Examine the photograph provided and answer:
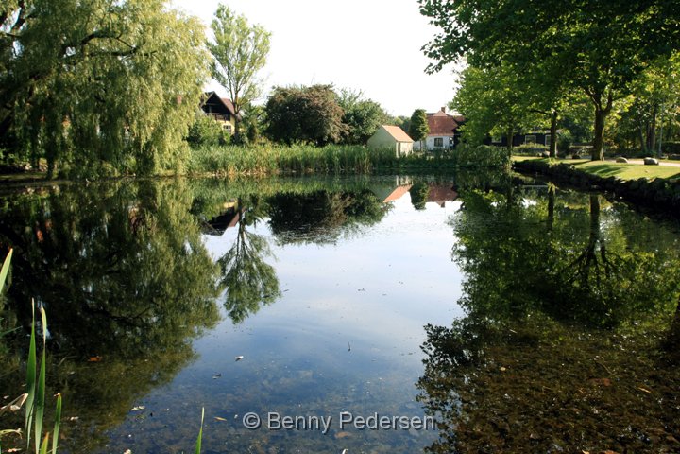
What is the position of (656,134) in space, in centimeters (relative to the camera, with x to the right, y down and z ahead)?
(3589, -1043, 5612)

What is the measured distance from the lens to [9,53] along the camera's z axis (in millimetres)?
20328

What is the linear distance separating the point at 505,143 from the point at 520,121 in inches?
1184

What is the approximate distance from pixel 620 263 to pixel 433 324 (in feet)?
14.8

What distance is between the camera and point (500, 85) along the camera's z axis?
109 ft

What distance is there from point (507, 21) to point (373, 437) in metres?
12.3

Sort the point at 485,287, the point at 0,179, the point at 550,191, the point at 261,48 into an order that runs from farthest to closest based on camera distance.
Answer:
1. the point at 261,48
2. the point at 0,179
3. the point at 550,191
4. the point at 485,287

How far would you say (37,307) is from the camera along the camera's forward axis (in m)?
6.94

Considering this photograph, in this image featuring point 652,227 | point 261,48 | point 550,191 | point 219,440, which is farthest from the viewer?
point 261,48

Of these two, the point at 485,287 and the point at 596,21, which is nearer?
the point at 485,287

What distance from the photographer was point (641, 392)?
167 inches

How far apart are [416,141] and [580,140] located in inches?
836

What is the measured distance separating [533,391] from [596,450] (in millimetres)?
845

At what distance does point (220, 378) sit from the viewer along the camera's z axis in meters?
4.78

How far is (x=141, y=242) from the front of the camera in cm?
1148

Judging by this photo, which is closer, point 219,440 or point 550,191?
point 219,440

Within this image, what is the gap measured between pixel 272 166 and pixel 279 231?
83.5 feet

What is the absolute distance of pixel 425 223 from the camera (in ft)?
47.2

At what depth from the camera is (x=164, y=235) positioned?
12391mm

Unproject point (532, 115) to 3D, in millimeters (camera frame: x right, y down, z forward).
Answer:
(14267, -8237, 36781)

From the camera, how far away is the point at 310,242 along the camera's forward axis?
11758 mm

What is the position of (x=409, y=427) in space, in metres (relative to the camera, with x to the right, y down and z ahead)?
(0.55, 1.58, 3.91)

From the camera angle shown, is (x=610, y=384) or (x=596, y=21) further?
(x=596, y=21)
